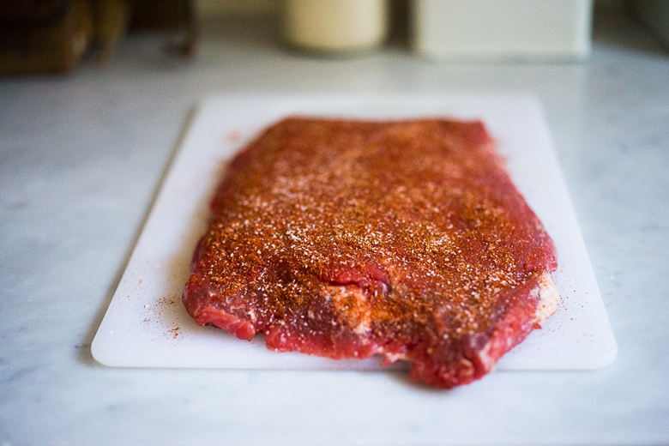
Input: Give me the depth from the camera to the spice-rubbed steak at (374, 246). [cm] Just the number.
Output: 54.5
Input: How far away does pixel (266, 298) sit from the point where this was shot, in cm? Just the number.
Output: 52.5
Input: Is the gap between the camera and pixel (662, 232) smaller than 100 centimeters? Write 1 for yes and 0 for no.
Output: 1
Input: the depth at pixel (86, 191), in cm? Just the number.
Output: 67.1
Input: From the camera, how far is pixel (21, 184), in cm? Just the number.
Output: 68.0
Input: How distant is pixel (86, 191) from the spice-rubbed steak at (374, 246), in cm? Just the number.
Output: 22.9
